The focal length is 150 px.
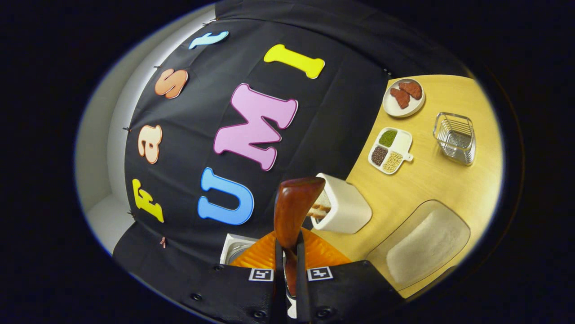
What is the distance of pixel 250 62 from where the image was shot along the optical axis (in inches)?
20.19

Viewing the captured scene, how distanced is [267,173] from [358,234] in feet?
1.599

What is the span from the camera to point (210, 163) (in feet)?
2.047

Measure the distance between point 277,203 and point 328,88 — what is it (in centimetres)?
69.0

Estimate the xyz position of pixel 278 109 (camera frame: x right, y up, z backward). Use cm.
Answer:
(-4.2, 27.9, -59.3)

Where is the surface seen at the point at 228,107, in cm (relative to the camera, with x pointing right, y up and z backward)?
(-27.1, 30.0, -56.8)

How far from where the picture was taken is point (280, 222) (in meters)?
0.098

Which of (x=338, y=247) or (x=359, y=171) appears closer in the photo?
(x=338, y=247)

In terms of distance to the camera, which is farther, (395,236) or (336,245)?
(336,245)

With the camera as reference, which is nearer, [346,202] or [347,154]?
[346,202]

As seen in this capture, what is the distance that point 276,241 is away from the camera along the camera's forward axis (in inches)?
4.31

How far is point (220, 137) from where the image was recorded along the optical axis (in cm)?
60.1

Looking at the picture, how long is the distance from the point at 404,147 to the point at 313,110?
42.8cm

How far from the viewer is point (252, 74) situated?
53.3cm

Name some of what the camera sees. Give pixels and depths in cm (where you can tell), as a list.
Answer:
- spoon (294, 209): 9.3 cm
- wire chopstick holder (454, 137)

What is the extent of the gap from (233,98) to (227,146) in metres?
0.254

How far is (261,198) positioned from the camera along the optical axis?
27.33 inches

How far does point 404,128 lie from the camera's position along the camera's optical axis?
0.353 m
